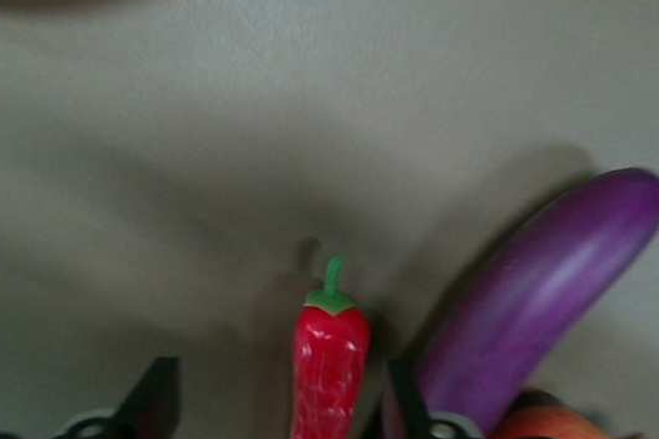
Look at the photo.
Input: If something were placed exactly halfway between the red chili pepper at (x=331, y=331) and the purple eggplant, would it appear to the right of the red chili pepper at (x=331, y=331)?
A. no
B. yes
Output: B
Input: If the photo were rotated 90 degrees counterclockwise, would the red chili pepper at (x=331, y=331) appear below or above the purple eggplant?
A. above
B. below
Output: B
